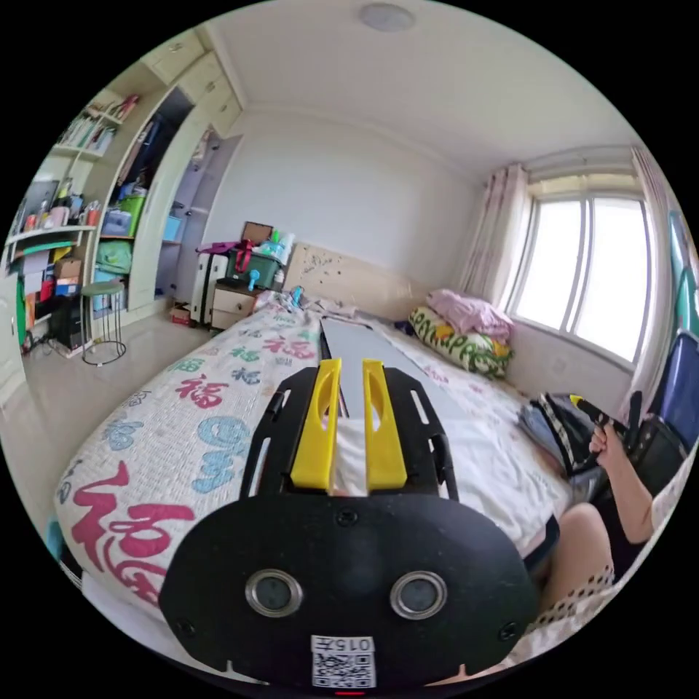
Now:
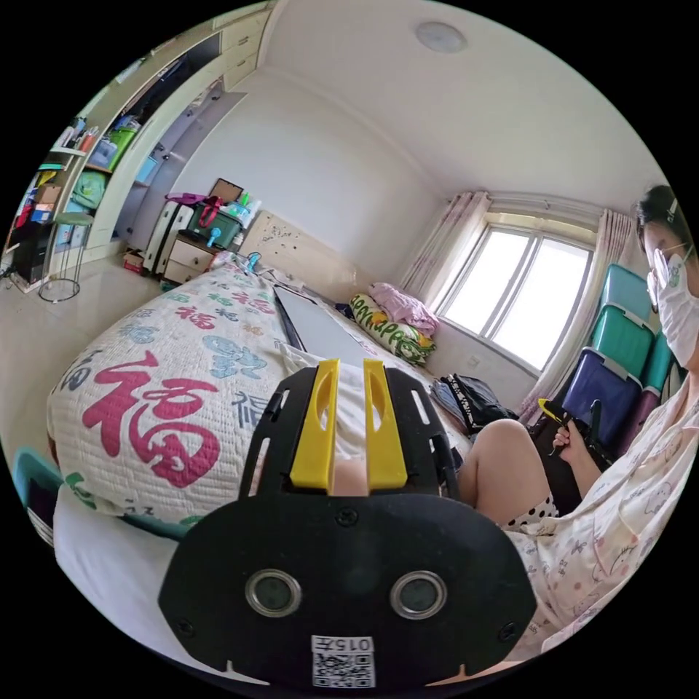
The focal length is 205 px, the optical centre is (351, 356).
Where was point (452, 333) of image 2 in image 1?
[530, 333]
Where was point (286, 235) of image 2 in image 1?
[327, 262]
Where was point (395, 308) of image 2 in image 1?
[460, 317]
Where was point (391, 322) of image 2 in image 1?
[458, 335]
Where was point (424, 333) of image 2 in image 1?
[498, 339]
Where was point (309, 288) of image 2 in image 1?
[363, 311]
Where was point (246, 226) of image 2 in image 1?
[285, 262]
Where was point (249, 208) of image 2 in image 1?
[283, 244]
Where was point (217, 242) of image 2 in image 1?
[258, 284]
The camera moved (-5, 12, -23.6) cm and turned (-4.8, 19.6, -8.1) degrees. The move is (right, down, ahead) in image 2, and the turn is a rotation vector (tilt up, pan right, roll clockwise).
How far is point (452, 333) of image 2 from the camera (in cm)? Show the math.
Same point in image 1: (530, 333)
Lens distortion: too large to triangulate
Estimated depth ≈ 236.9 cm
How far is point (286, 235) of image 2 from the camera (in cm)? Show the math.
Same point in image 1: (327, 262)
Lens distortion: too large to triangulate
Estimated depth ≈ 243.6 cm
